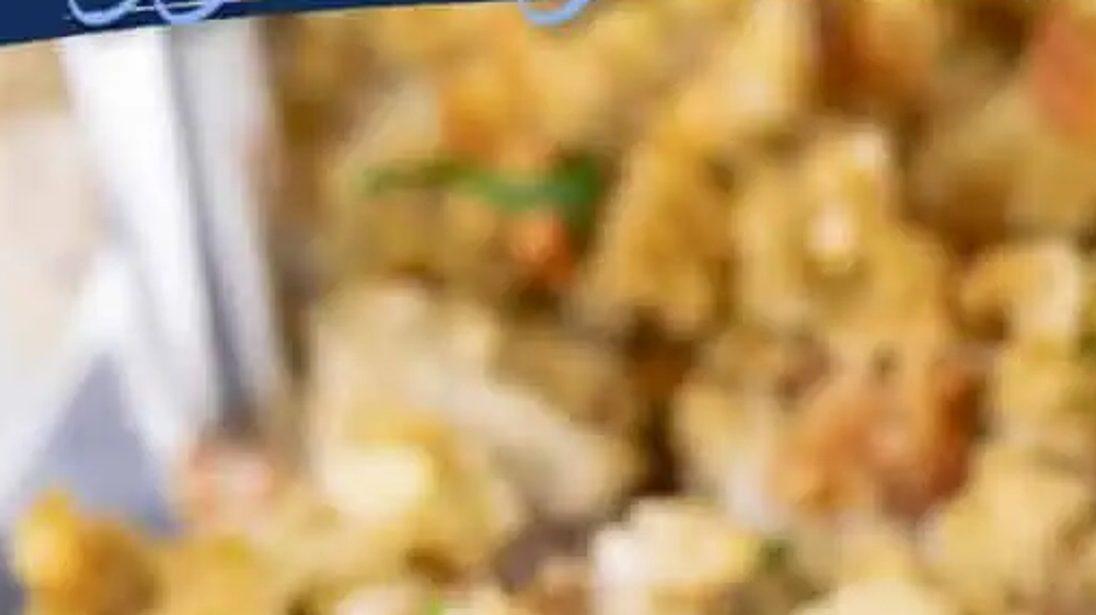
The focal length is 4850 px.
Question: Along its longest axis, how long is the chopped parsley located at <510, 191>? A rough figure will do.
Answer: 2 cm

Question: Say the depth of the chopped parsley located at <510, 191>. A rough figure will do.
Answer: 43 cm

